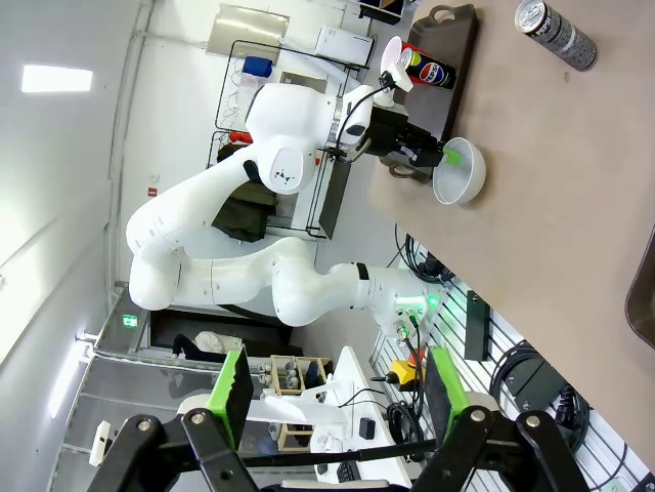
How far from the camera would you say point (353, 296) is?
0.89 meters
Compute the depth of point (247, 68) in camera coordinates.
3.34 meters
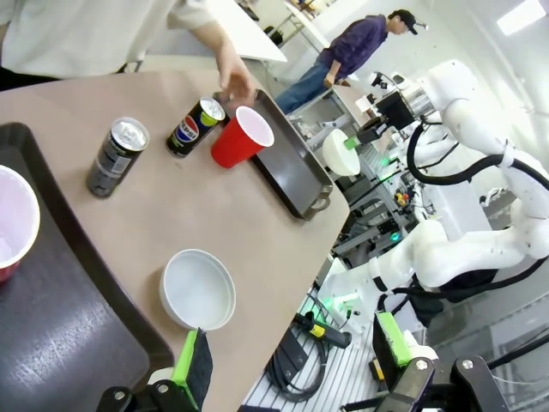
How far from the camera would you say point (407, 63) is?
3.08 meters
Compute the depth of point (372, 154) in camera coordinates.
2.40 meters
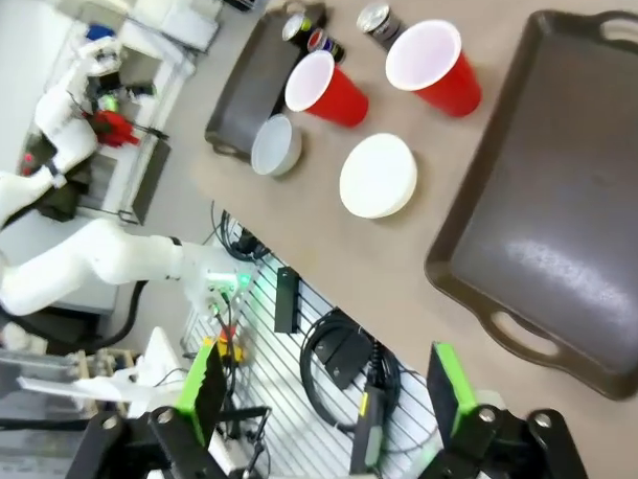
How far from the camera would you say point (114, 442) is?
0.09 meters
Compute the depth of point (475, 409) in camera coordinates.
0.11 meters
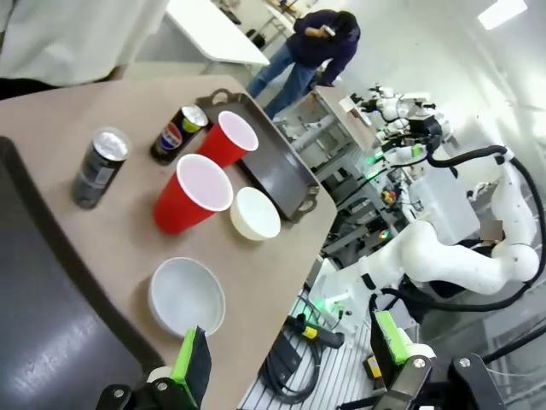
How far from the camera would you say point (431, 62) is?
2.93 meters
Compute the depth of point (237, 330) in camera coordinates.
0.47 meters
